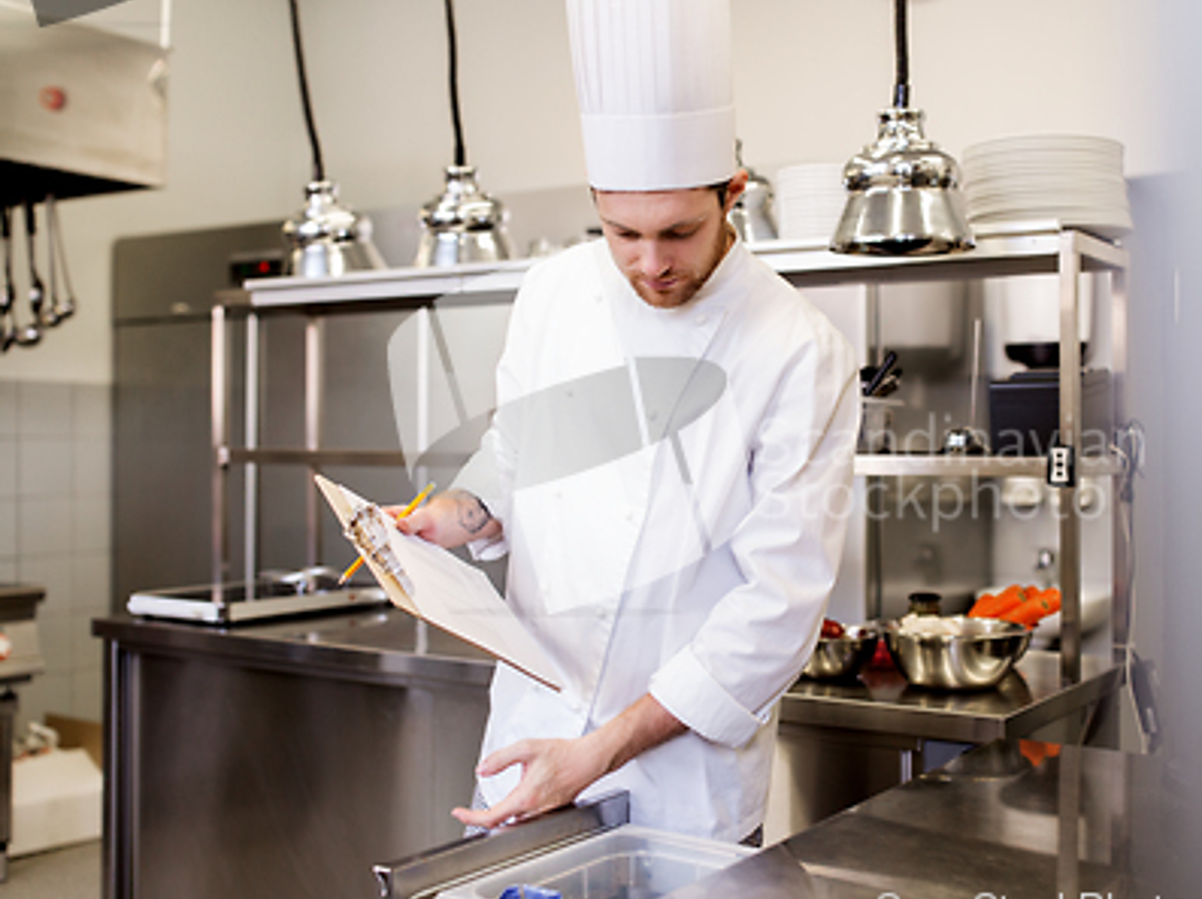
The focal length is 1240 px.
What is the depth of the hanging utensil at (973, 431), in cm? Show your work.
Endpoints: (976, 318), (976, 454)
Physical span ~ 26.8 cm
Apparent span = 454 - 318 = 136 px
Distance from the camera = focal length * physical span / apparent span = 1240 * 26.8 / 136 = 244.4 cm
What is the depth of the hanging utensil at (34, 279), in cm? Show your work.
Endpoints: (35, 204), (23, 346)
Physical span ~ 29.8 cm
Apparent span = sqrt((35 - 23)**2 + (346 - 204)**2) = 143 px
Distance from the camera = focal length * physical span / apparent span = 1240 * 29.8 / 143 = 258.4 cm
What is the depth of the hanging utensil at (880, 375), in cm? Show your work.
Endpoints: (888, 351), (888, 395)
Physical span ~ 9.1 cm
Apparent span = 395 - 351 = 44 px
Distance from the camera = focal length * physical span / apparent span = 1240 * 9.1 / 44 = 256.5 cm
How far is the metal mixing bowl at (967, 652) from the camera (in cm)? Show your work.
Endpoints: (883, 634), (1030, 638)
Physical span ~ 26.2 cm
Apparent span = sqrt((1030 - 883)**2 + (638 - 634)**2) = 147 px
Distance from the camera = focal length * physical span / apparent span = 1240 * 26.2 / 147 = 221.0 cm
